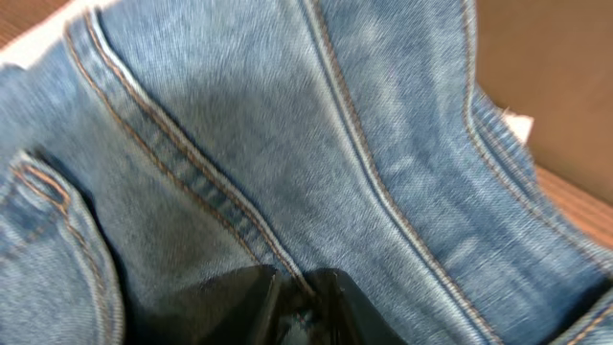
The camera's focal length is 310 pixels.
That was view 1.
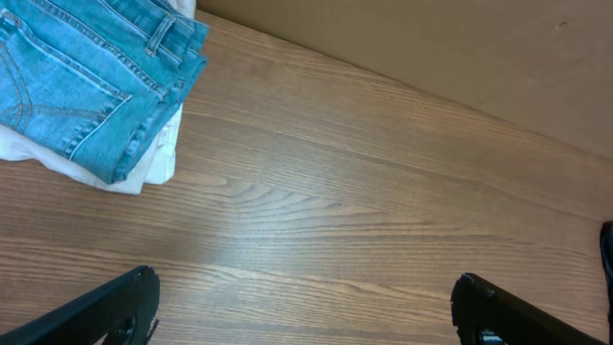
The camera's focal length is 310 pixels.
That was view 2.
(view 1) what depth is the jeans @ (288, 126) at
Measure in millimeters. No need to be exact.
About 94 mm from the camera.
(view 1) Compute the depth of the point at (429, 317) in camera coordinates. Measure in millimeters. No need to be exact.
The depth is 89 mm.
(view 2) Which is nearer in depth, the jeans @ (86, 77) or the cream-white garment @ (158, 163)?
The jeans are closest.
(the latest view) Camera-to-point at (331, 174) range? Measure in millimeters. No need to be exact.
Looks like 519 mm.
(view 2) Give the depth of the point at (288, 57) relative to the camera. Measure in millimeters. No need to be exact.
Roughly 530 mm from the viewpoint.
